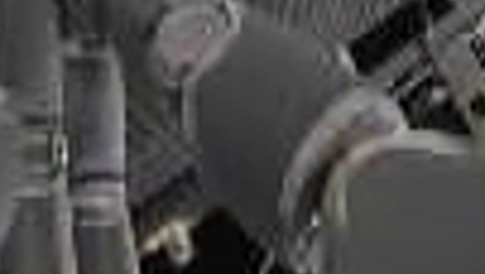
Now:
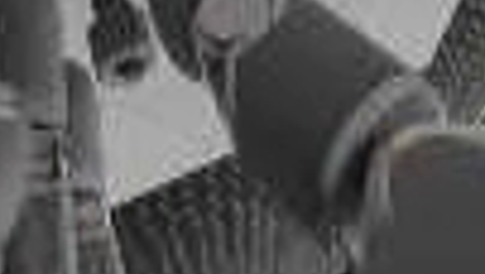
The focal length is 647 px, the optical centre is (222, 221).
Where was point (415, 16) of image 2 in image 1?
out of view
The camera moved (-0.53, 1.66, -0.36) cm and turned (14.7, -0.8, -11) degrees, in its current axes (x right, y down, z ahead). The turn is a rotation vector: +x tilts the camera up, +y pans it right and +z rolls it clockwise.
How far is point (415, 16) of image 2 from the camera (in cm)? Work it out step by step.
Same point in image 1: out of view, so can't triangulate
Depth by eye ~ 22.6 cm
